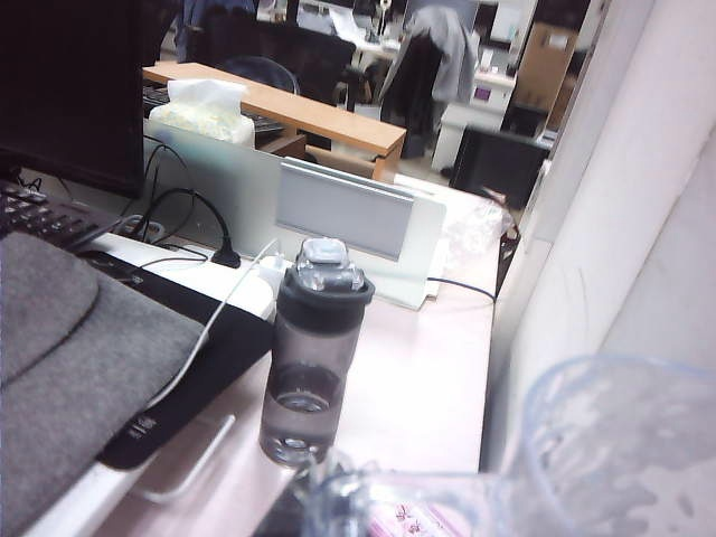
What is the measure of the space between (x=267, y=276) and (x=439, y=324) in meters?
0.249

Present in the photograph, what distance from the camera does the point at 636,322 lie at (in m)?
0.342

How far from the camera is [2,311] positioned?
42.5 centimetres

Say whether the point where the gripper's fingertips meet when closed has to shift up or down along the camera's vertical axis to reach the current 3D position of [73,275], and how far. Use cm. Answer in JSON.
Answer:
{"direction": "up", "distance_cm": 3.3}

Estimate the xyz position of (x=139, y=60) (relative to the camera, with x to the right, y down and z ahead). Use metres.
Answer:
(-0.208, -0.191, 0.466)

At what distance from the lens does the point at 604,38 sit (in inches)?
23.04

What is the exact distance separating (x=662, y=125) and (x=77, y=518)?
1.580ft

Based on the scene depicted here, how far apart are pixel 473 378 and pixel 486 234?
0.461 metres

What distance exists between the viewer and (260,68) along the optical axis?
1.505 meters

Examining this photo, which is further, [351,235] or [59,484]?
[351,235]

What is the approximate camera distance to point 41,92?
19.97 inches

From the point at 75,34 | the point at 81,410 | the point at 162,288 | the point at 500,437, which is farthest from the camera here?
the point at 500,437

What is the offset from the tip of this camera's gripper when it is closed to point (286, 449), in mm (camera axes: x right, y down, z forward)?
(-62, 120, 354)

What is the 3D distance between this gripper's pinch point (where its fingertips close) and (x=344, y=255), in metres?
0.308

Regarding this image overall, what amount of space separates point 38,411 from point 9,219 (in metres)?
0.287

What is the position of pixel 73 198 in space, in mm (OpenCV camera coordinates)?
(-385, -94, 668)

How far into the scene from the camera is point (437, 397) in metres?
0.574

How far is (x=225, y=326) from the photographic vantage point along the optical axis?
510 mm

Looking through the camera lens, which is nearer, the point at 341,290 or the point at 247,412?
the point at 341,290

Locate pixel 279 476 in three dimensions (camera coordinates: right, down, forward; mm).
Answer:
(-77, 179, 444)

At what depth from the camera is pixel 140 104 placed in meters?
0.487

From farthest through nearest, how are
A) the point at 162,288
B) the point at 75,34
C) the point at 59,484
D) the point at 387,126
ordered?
the point at 387,126 → the point at 162,288 → the point at 75,34 → the point at 59,484

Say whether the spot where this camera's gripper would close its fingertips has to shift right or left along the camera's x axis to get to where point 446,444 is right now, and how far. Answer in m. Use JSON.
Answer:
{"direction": "right", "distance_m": 0.089}

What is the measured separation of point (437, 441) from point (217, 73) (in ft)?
3.087

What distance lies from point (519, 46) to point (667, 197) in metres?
5.201

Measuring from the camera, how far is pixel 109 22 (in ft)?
1.494

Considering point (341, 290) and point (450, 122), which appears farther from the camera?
point (450, 122)
